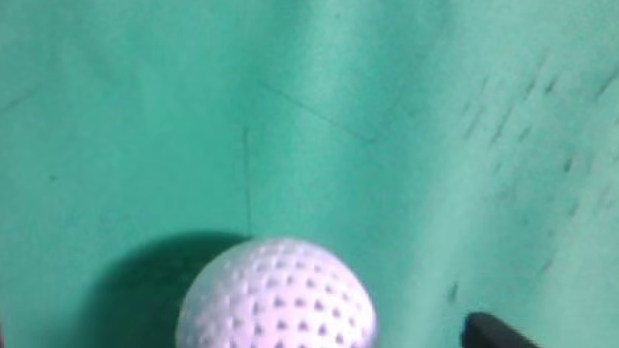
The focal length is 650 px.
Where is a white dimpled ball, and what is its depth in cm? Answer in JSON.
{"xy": [277, 332], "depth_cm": 11.1}
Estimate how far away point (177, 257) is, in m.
0.15
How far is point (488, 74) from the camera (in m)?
0.15
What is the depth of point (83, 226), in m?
0.15
